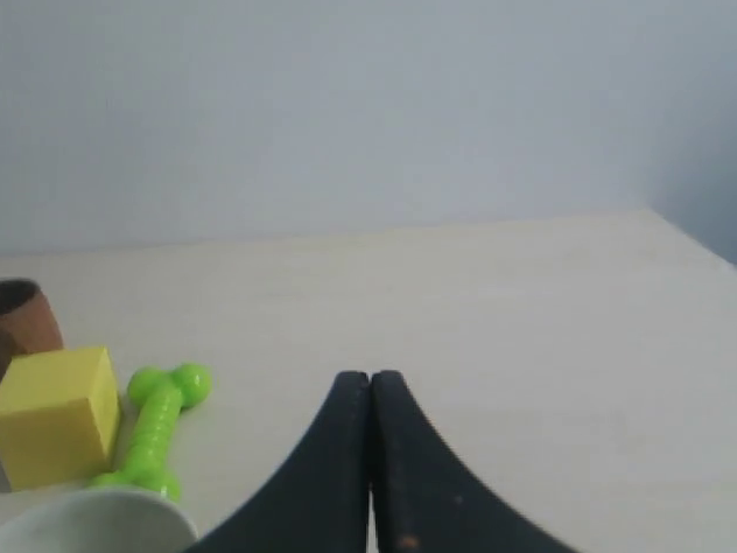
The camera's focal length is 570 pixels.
Where along the depth axis is point [416, 61], counting from the camera? Tell me briefly.
Answer: Roughly 60.8 centimeters.
Tell me the distance from the viewpoint to point [439, 184]. Tell me briefly.
Answer: About 68.2 centimeters.
what's the real distance point [416, 61] to point [510, 344]
Tell me briefly.
Answer: 31.8 centimeters
Which is nearer in depth, point [655, 366] or point [314, 246]? Tell me briefly.
Answer: Going with point [655, 366].
Can you tell if point [299, 309] is more than 100 centimeters away from the camera?
Answer: No
